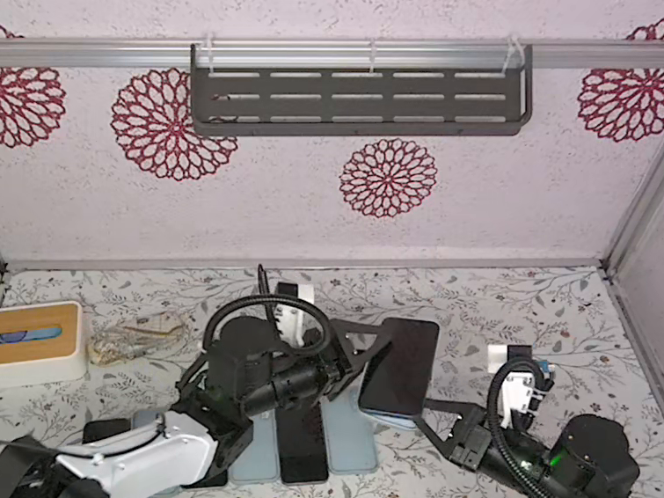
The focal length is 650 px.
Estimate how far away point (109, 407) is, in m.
1.041
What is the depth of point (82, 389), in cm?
106.1
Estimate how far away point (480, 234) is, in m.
1.253
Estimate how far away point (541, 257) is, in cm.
127.2
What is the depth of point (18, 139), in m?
1.066
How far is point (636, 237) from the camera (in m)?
1.200
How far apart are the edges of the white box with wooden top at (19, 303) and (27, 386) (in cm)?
14.0
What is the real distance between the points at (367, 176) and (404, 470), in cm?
50.6
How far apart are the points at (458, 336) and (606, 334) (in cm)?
25.5
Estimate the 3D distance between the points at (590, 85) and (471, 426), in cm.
63.8
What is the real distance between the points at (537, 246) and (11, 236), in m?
1.001
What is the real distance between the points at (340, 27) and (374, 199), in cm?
32.9
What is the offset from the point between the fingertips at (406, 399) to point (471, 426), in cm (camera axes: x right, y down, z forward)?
5.8, 2.2, -5.1
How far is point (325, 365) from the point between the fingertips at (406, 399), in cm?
10.2
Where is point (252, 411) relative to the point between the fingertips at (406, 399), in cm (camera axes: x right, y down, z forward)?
-17.3, 1.2, -0.6
